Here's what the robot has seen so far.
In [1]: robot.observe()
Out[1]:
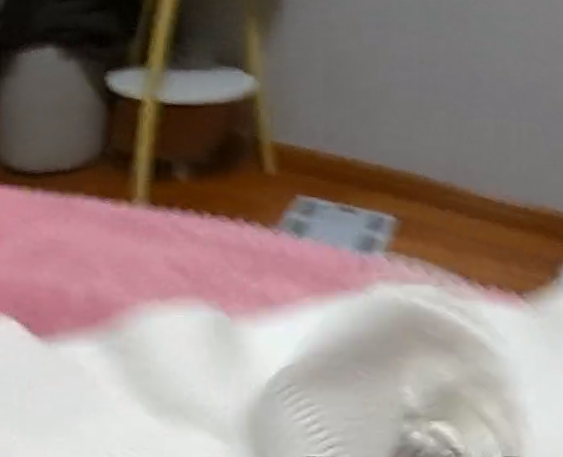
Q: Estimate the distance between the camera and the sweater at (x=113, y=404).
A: Around 26.8 centimetres.
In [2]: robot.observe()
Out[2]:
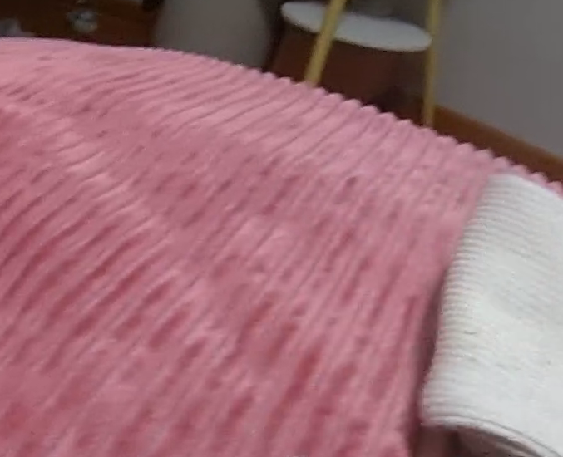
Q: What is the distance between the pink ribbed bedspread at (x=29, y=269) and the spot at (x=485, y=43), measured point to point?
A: Around 160.0 centimetres.
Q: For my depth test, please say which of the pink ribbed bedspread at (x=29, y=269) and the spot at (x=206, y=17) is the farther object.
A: The spot at (x=206, y=17).
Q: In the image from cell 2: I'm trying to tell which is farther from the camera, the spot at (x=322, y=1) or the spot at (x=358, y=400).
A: The spot at (x=322, y=1).
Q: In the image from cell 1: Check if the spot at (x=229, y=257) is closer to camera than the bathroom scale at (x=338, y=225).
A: Yes.
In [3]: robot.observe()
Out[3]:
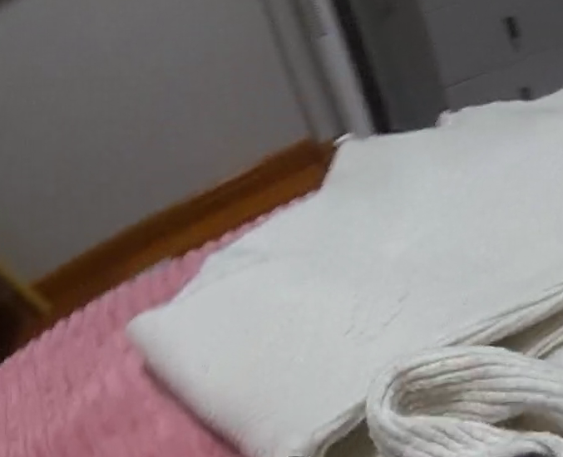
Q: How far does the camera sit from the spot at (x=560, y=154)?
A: Around 31.8 centimetres.
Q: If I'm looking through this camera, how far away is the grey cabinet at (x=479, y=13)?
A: Around 126.5 centimetres.
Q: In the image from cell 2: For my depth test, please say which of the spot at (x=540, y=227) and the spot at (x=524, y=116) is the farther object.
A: The spot at (x=524, y=116).
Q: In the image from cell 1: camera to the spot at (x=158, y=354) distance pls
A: Around 28.5 centimetres.
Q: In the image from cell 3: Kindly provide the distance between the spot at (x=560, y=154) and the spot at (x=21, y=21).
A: Around 150.3 centimetres.
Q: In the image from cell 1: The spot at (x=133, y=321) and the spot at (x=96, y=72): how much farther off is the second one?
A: Around 129.7 centimetres.
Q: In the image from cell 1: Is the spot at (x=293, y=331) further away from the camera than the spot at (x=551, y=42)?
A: No.
